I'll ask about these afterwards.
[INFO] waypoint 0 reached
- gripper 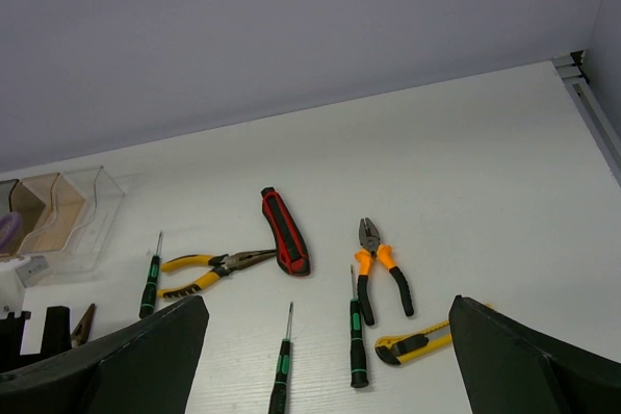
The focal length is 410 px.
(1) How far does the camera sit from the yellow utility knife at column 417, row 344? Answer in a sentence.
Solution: It's roughly 16.2 in from the lens.
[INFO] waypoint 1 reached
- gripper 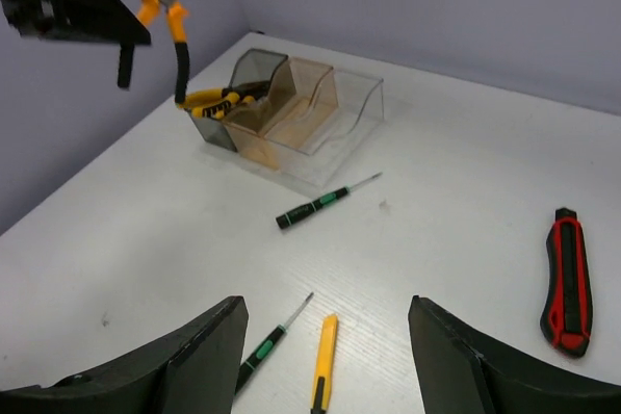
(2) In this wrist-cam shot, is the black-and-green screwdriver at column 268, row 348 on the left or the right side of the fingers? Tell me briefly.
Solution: Should be left.
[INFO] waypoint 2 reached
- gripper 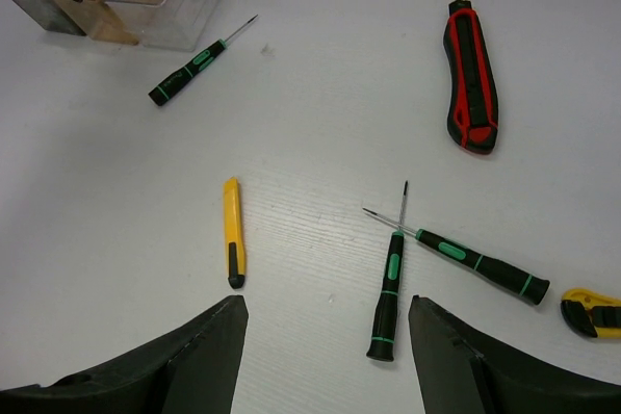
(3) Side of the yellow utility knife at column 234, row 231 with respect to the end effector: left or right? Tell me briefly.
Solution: Should be left.
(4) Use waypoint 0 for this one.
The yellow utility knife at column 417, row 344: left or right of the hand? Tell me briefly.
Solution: Right.
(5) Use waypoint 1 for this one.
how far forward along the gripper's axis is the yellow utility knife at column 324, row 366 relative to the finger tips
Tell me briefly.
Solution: Approx. 3.4 in.
